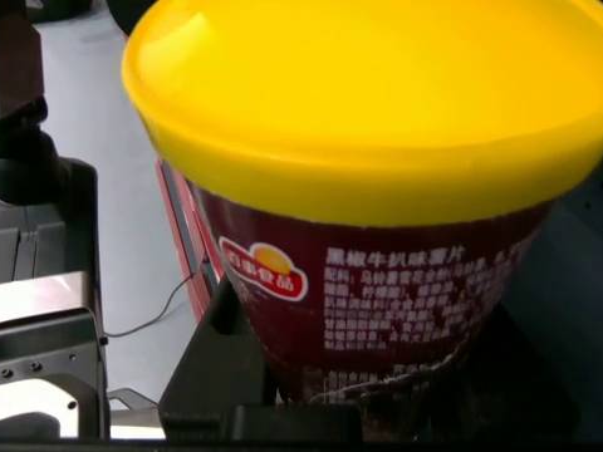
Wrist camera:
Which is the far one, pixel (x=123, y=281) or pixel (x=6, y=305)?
Pixel (x=123, y=281)
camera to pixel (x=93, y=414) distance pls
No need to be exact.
39 cm
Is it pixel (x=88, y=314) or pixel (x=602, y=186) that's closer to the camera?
Pixel (x=602, y=186)
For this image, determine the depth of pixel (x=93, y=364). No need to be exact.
43 cm
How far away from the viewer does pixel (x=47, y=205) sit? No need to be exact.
53 cm
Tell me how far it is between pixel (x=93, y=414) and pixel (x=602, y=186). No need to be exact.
51 cm
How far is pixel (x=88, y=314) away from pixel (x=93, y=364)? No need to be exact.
5 cm
